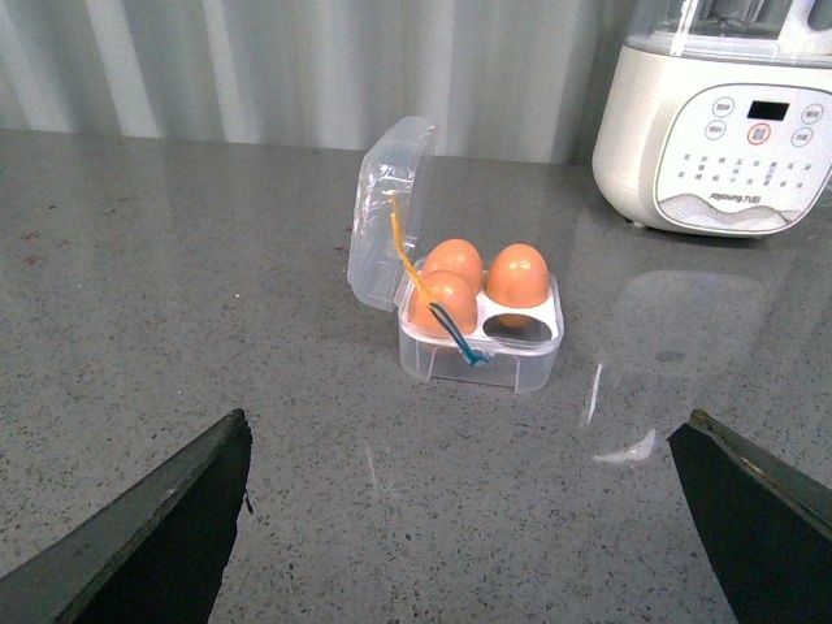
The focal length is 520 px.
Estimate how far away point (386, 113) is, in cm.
72.3
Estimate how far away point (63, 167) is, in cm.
62.7
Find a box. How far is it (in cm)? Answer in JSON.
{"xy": [521, 354], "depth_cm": 29.2}
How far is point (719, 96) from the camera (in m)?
0.43
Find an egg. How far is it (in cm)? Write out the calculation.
Position in the image: (458, 256)
Opposite edges: (432, 251), (481, 272)
Span in the image = sqrt((481 - 432)^2 + (272 - 251)^2) = 53 px
Real span ≈ 3.5 cm
Depth = focal length * real span / span in the image = 520 * 3.5 / 53 = 34.3 cm
